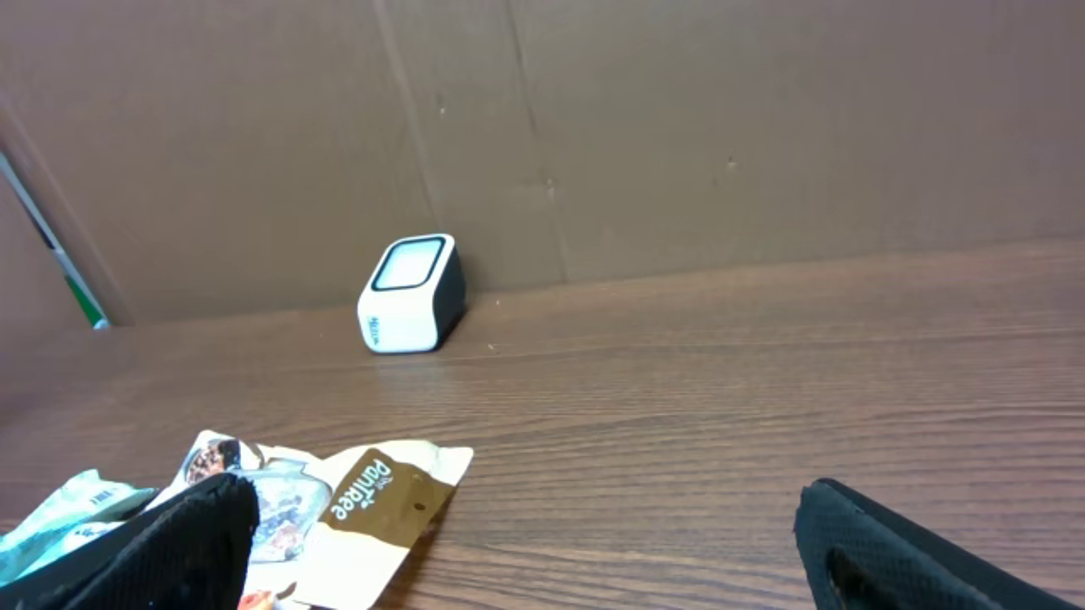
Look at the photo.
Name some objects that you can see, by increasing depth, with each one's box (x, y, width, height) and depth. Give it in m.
white snack bag: [151, 430, 322, 180]; 0.313 m
teal plastic package: [0, 469, 156, 117]; 0.379 m
white black cube device: [358, 234, 108, 120]; 0.559 m

